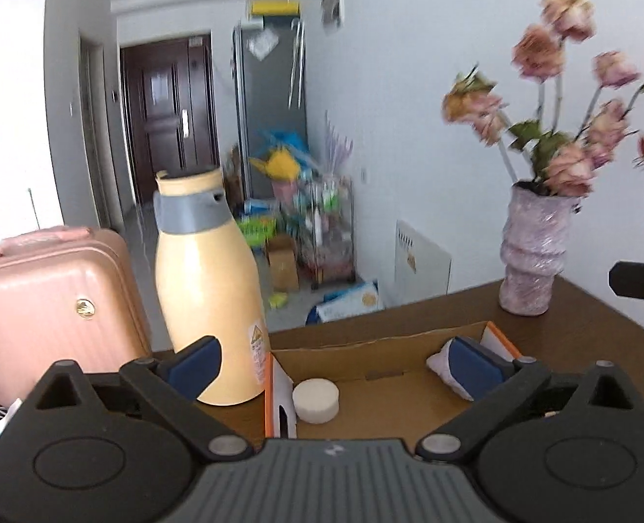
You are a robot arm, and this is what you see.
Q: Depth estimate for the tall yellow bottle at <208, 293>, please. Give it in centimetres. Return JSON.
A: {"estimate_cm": 42.0}
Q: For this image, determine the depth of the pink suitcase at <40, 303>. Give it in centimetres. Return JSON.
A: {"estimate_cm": 36.0}
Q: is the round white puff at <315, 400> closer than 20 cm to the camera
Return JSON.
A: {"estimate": false}
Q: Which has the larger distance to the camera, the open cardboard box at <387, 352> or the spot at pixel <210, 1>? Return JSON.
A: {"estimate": "spot at pixel <210, 1>"}
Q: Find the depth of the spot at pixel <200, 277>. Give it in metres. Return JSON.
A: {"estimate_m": 0.413}
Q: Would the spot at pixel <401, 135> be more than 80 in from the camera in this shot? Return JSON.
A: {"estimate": false}
